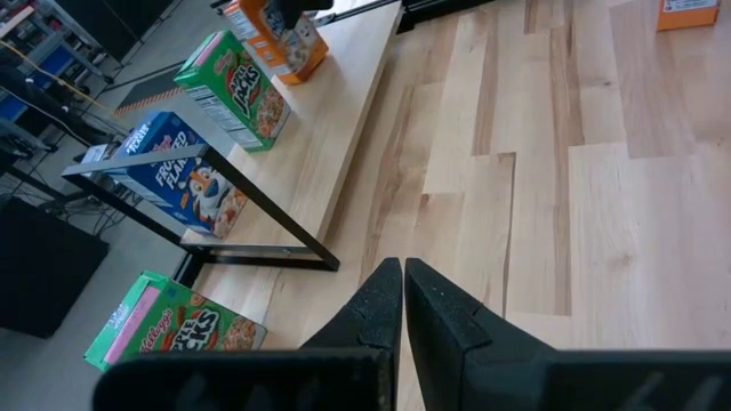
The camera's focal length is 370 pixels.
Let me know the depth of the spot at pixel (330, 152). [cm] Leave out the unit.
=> 40.1
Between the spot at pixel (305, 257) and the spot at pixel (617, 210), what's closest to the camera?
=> spot at pixel (617, 210)
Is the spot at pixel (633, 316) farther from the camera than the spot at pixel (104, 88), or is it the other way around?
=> spot at pixel (104, 88)
